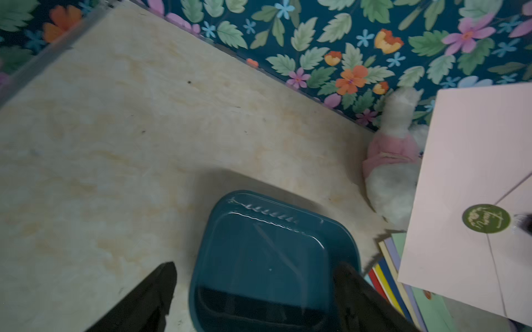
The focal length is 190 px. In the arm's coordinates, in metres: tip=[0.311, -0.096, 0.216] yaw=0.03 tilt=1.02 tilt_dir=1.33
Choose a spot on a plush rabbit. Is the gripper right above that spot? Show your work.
Plush rabbit: at (390, 166)
Going straight down, the gripper lands at: (200, 272)
Error right in the picture ≈ 0.336 m
Error up in the picture ≈ 0.176 m
Picture right, in the arm's axes = (cos(yaw), sin(yaw)) = (cos(0.03), sin(0.03)) = (1.000, 0.030)
Picture up, in the arm's axes = (-sin(yaw), cos(yaw)) = (-0.030, 1.000)
Move = error right × picture right + error up × picture up = 0.336 × (1.000, 0.030) + 0.176 × (-0.030, 1.000) = (0.331, 0.186) m
New position = tip + move = (0.311, -0.096) + (0.331, 0.186) = (0.642, 0.090) m
Distance to move = √(0.331² + 0.186²) = 0.380 m
Lined up (within 0.02 m)? 0.380 ≥ 0.02, so no
